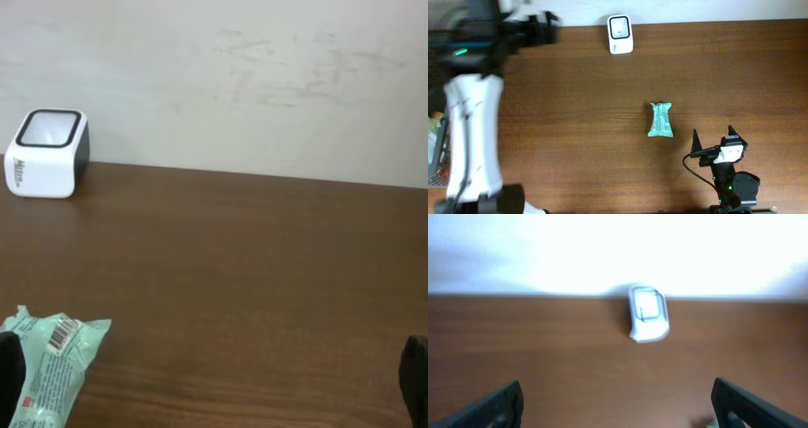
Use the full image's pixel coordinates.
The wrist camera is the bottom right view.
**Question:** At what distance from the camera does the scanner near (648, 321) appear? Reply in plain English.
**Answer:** Roughly 49.9 cm.

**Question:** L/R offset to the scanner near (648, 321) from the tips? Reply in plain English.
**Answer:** Estimate: 7.8 cm right.

